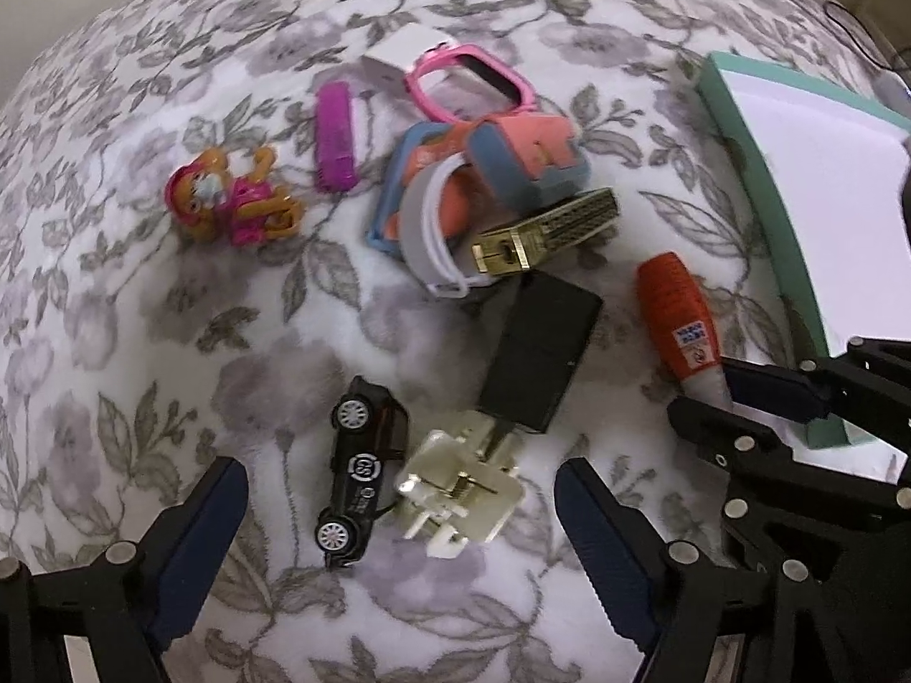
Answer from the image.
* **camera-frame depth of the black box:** 13.7 centimeters
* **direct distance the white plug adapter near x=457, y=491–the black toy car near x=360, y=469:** 3.6 centimeters
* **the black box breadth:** 2.8 centimeters
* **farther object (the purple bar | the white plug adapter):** the purple bar
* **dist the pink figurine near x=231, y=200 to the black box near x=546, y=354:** 15.5 centimeters
